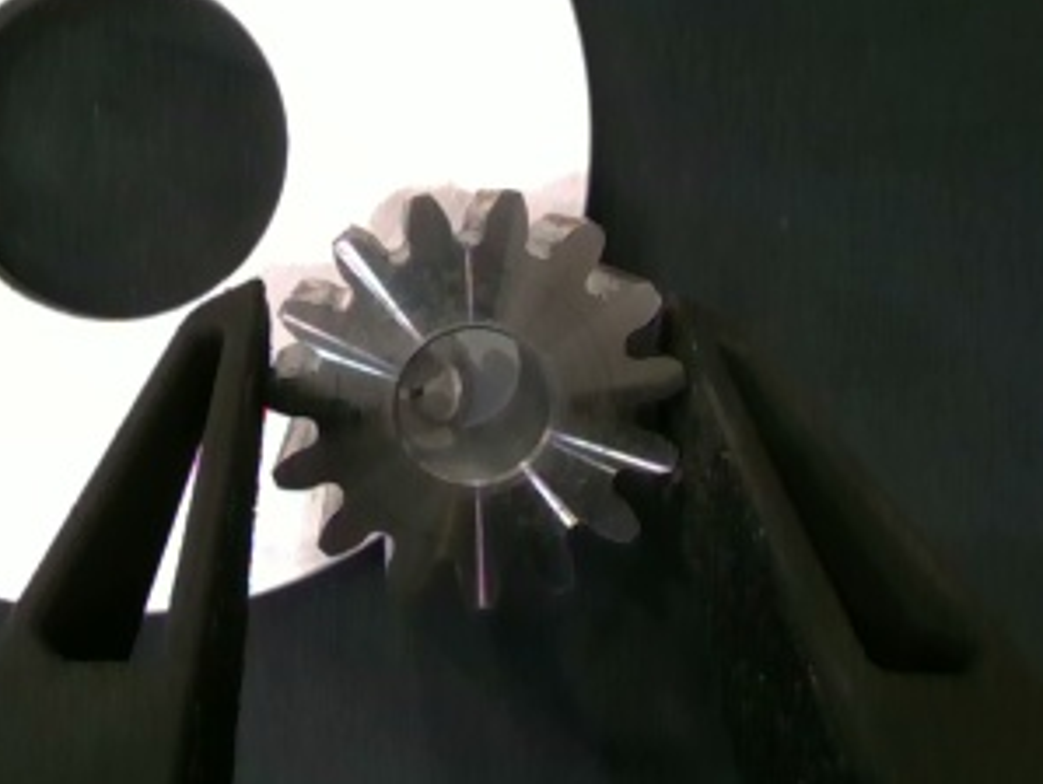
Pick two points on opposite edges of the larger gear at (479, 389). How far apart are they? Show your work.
Physical size ≈ 4.2 cm
Endpoints: (479, 194), (479, 607)
Size in the image = 607 − 194 = 413 px
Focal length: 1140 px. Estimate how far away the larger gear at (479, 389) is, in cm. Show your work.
Depth = focal length × physical size / size in the image = 1140 × 4.2 / 413 = 11.6 cm
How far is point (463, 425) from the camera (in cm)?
11.3
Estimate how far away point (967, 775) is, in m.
0.070
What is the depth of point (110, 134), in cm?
17.2
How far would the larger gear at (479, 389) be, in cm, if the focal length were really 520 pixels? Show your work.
Depth = focal length × physical size / size in the image = 520 × 4.2 / 413 = 5.3 cm
